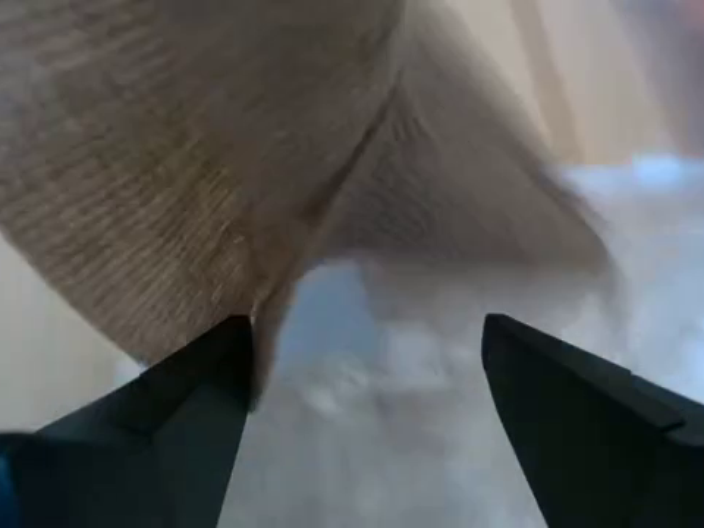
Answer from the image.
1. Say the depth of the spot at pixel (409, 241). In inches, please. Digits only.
6
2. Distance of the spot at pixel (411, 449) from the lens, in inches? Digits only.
5
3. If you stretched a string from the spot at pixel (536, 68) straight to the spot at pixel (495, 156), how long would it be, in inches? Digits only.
2
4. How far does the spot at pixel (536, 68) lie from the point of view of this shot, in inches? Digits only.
7
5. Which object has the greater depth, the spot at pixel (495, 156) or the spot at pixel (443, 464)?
spot at pixel (495, 156)
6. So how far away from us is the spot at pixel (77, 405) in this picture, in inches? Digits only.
4
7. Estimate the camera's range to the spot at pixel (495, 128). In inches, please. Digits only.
7
